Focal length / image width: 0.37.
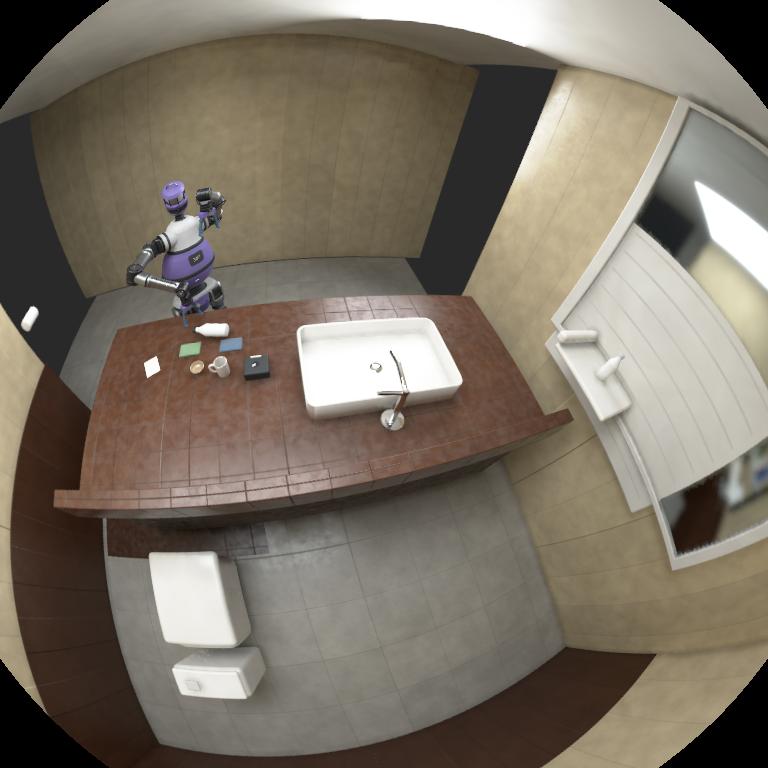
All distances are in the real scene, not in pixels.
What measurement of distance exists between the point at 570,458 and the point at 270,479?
1.775 m

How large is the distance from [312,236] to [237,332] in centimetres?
239.6

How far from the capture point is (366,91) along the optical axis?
5.947 ft

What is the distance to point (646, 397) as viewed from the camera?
97.8 cm

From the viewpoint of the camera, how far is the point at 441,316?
72.39 inches

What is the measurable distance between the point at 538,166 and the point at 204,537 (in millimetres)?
3423

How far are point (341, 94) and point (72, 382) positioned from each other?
415.2 cm

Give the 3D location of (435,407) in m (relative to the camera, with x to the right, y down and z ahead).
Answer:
(0.259, 0.118, 1.410)

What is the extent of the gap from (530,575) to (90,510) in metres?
2.802

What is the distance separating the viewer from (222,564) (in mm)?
1194

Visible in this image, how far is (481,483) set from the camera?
84.37 inches

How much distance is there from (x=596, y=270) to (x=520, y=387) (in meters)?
0.841

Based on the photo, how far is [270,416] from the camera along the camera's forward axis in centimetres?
120.9

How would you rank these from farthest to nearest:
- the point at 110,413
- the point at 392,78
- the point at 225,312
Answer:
the point at 392,78
the point at 225,312
the point at 110,413

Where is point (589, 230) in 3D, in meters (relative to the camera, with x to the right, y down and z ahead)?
(1.188, -0.887, 1.173)

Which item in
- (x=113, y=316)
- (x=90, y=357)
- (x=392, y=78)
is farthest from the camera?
(x=113, y=316)

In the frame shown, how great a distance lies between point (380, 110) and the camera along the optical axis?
2039 mm

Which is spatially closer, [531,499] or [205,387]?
[205,387]

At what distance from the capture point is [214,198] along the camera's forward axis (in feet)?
3.574

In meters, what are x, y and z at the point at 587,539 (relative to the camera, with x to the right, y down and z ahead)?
(1.378, 1.053, 1.375)

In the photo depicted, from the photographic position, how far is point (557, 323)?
4.845 feet

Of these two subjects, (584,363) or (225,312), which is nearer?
(584,363)

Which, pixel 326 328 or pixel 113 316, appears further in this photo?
pixel 113 316
